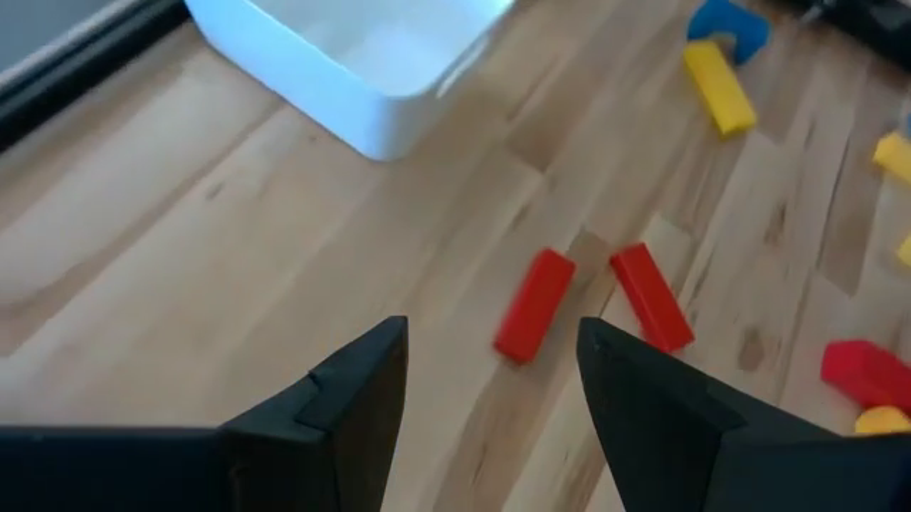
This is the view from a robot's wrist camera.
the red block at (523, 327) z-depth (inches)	11
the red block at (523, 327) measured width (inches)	1
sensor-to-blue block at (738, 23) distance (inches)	16
